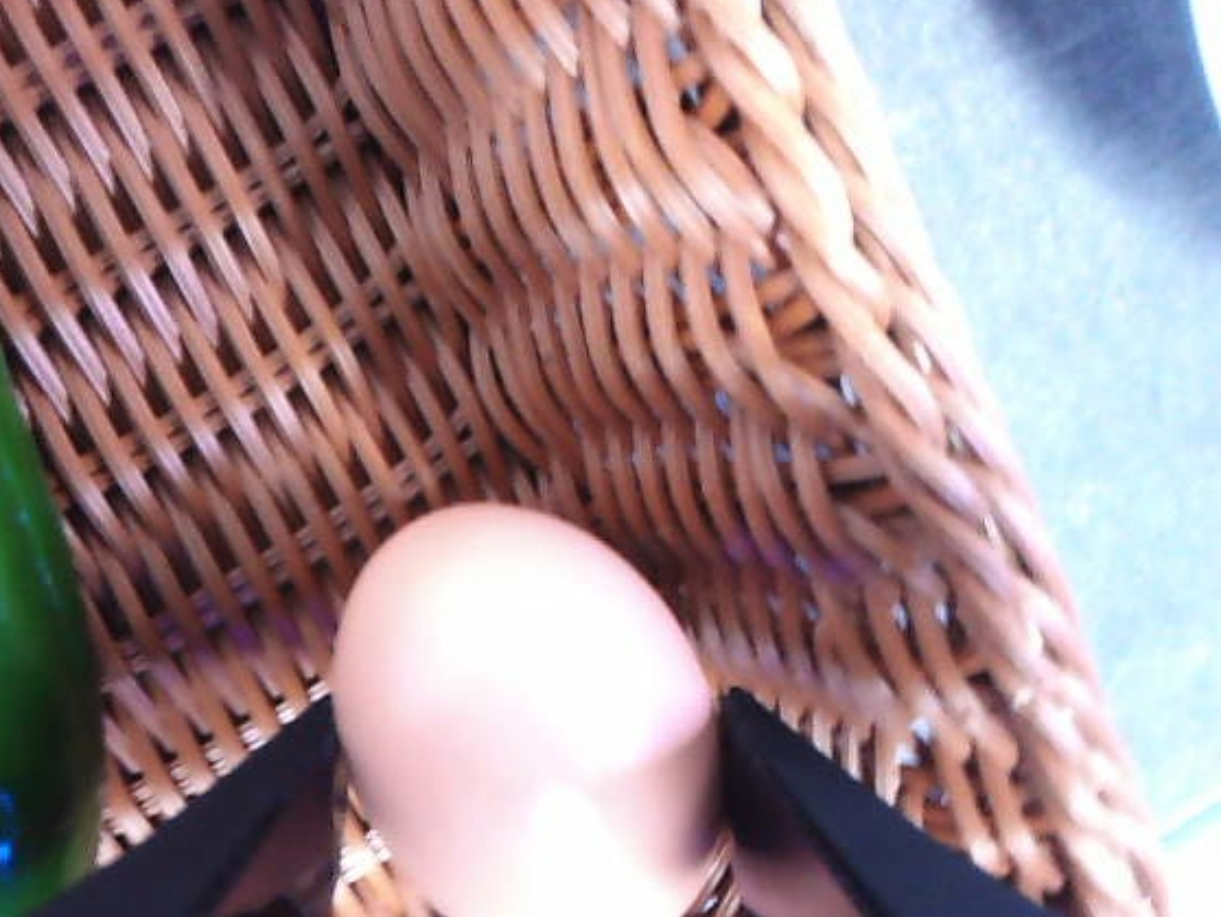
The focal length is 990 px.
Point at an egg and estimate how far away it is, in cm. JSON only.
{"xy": [524, 692], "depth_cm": 9.5}
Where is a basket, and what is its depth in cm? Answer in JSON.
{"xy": [349, 244], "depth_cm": 13.3}
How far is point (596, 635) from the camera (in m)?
0.099
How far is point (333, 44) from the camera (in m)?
0.128
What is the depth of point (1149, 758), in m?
0.189
